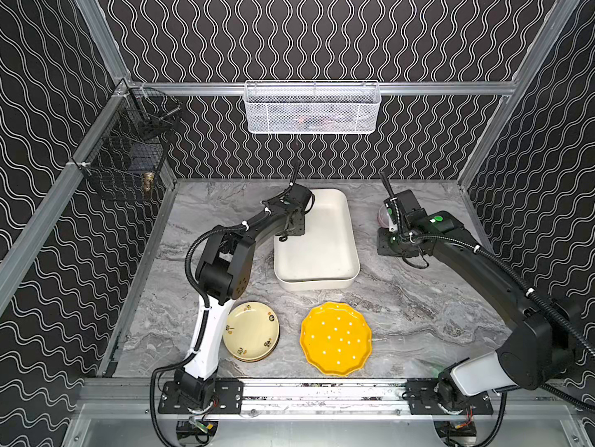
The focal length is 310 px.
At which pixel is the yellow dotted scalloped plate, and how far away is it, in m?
(338, 328), 0.859 m
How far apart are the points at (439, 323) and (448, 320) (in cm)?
3.0
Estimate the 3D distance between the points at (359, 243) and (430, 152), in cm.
45.3
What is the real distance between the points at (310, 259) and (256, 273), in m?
0.178
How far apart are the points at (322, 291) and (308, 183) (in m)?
0.461
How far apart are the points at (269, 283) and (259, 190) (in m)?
0.398
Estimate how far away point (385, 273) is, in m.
0.978
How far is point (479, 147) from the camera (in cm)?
111.8
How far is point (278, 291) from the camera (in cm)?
93.9
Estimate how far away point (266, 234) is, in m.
0.689
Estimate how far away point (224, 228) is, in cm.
61.2
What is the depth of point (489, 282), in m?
0.485
